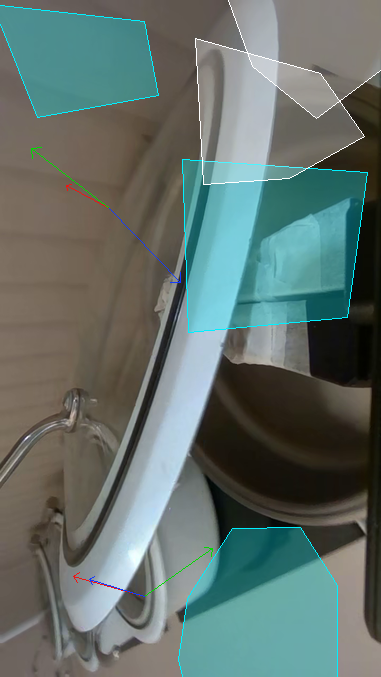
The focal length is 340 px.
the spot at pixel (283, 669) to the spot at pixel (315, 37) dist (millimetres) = 674
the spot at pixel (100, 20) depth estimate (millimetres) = 271
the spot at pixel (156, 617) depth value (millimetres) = 439
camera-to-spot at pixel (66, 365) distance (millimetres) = 552
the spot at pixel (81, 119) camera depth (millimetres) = 316
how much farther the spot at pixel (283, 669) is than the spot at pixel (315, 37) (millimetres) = 92
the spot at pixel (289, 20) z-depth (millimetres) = 315
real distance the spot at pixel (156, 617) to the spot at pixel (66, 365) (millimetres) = 381
